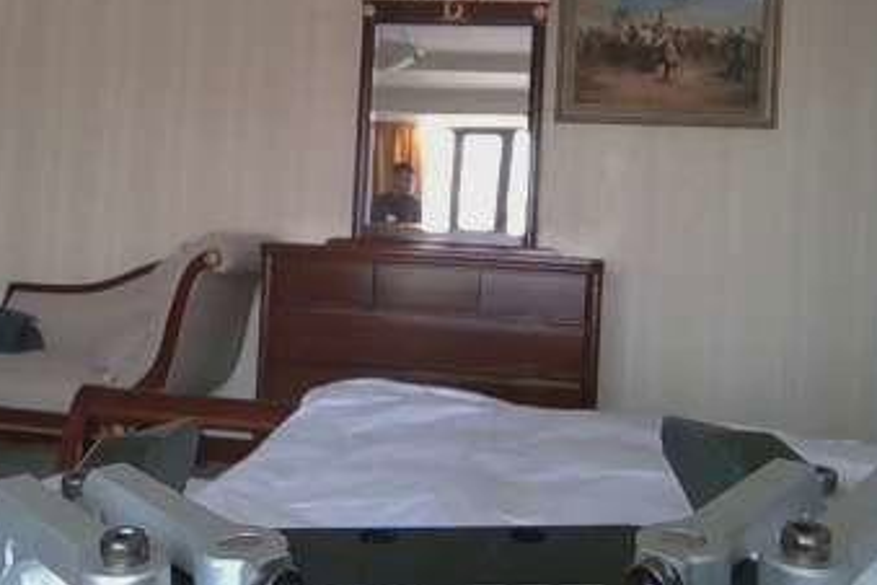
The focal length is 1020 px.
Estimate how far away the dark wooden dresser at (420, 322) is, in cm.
329.3
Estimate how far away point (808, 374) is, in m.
3.477
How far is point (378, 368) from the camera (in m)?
3.310
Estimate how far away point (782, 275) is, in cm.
350.7
